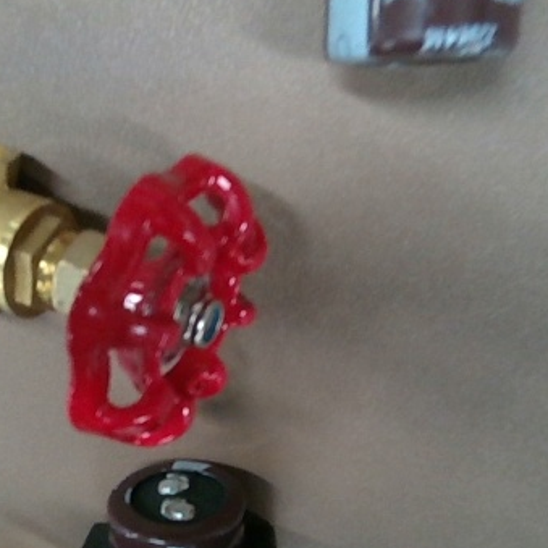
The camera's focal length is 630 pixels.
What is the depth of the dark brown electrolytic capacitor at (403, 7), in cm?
9.1
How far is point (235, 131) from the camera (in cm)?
12.3
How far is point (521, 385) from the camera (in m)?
0.133
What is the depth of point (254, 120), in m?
0.122
